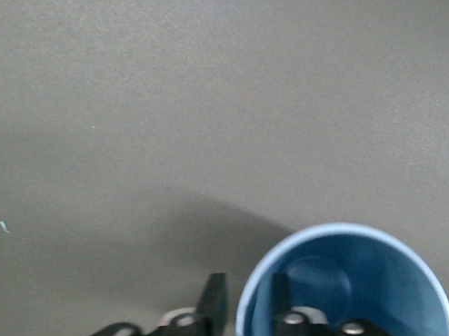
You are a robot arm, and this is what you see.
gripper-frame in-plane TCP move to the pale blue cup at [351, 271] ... Right 57 millimeters, then up 2 millimeters
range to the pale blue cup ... 207 millimeters
